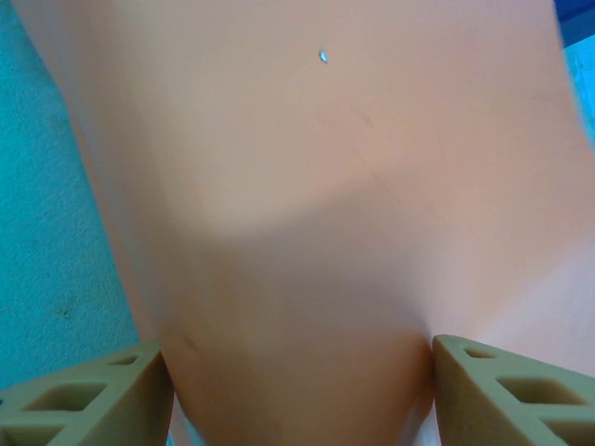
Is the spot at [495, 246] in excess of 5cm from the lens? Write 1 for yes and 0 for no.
1
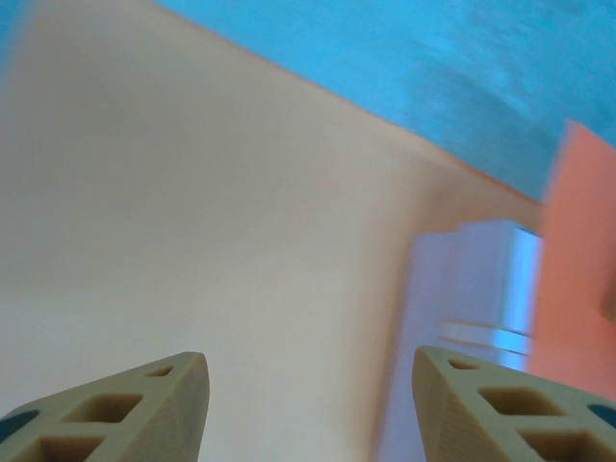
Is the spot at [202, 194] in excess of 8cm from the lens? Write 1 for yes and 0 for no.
1
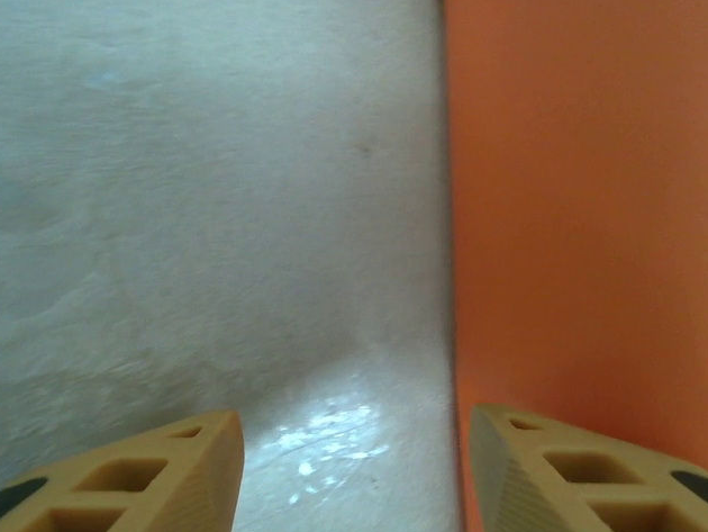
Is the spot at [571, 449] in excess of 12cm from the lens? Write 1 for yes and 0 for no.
0
